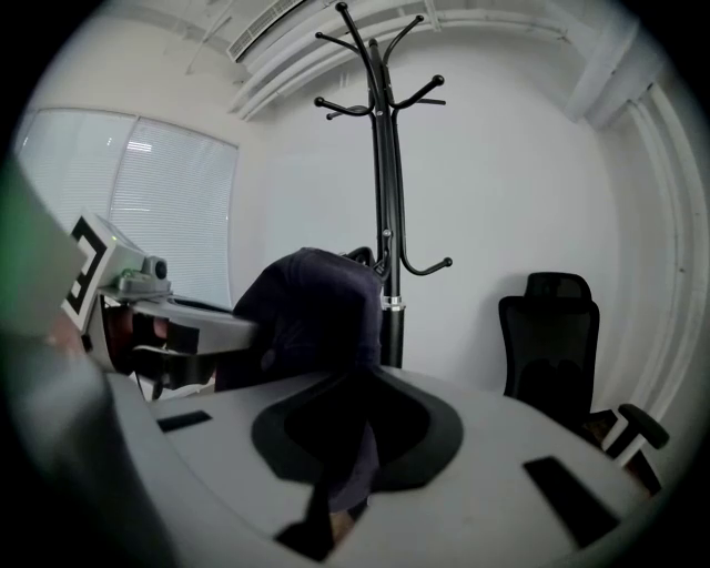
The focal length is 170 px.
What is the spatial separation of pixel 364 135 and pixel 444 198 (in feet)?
2.315

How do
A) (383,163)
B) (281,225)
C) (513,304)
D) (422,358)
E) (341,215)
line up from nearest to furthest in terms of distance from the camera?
(383,163) < (513,304) < (422,358) < (341,215) < (281,225)

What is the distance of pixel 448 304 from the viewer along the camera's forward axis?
0.799m

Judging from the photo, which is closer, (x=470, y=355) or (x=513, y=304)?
(x=513, y=304)

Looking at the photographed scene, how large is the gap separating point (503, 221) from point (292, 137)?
71.46 inches

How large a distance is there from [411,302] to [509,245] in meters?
0.582

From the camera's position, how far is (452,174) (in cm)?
71.4

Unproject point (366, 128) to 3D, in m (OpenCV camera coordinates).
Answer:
(0.055, -1.053, 0.904)

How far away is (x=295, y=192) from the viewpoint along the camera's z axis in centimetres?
122.0

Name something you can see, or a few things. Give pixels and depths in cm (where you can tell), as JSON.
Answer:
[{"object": "stand", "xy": [387, 200], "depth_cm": 26.3}, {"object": "cloth", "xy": [315, 304]}]

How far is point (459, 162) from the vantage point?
2.245 feet

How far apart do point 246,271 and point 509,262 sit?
201.9 centimetres

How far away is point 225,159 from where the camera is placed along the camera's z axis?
118.6 cm

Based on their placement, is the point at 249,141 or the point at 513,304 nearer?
the point at 513,304

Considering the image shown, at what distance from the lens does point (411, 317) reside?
896 mm

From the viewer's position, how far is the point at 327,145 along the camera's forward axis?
3.473 feet

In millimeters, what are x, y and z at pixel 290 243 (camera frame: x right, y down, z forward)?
(-552, -310, 1274)

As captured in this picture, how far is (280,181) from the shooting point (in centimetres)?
130.1
